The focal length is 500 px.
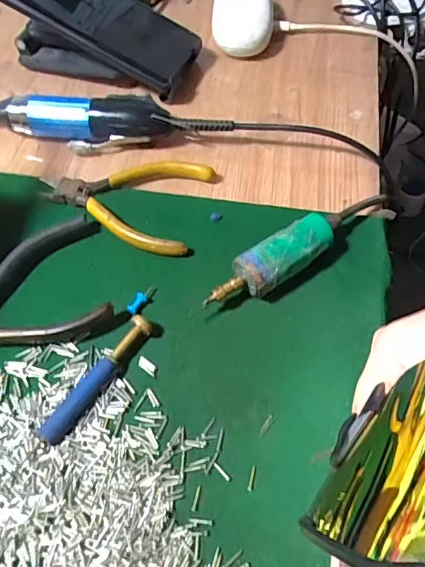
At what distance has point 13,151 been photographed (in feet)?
1.315

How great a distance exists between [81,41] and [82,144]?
0.286ft

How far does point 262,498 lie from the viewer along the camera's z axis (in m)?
0.259

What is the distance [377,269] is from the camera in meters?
0.327

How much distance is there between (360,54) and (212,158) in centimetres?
19.1

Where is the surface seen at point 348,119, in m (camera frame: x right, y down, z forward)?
(0.113, -0.136, 0.406)

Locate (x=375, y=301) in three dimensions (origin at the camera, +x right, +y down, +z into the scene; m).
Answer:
(0.105, 0.011, 0.315)

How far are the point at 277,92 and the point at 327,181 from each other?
0.102 meters

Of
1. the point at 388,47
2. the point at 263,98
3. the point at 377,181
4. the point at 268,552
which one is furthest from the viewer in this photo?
the point at 388,47

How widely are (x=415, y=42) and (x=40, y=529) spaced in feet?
1.705

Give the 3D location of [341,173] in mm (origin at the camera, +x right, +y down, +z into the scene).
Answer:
(99, -85, 377)

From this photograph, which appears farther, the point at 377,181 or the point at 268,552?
the point at 377,181

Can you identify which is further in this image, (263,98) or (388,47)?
(388,47)

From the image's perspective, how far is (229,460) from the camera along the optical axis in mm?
269

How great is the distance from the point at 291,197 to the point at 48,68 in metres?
0.256

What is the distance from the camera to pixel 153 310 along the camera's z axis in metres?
0.319

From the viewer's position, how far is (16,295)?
0.329m

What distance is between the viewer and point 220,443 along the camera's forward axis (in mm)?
274

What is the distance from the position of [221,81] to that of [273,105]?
0.054 m

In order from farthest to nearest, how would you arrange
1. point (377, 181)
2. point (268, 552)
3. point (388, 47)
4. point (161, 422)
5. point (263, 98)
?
1. point (388, 47)
2. point (263, 98)
3. point (377, 181)
4. point (161, 422)
5. point (268, 552)

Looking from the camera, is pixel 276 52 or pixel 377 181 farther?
pixel 276 52

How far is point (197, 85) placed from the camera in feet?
1.412

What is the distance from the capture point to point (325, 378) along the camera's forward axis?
29.1 centimetres
